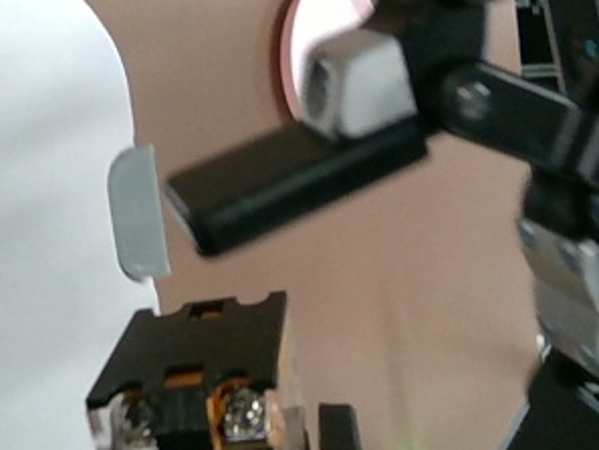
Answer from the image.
<question>Find the grey latch and give the pixel.</question>
<answer>(134, 212)</answer>
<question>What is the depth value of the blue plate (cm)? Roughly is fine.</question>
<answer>not in the image</answer>
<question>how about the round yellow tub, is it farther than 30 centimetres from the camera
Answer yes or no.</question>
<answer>round yellow tub not found</answer>
<question>How far do you reckon the spot at pixel (216, 327) is from the spot at pixel (571, 208) (cm)? Roughly is fine.</question>
<answer>7 centimetres</answer>
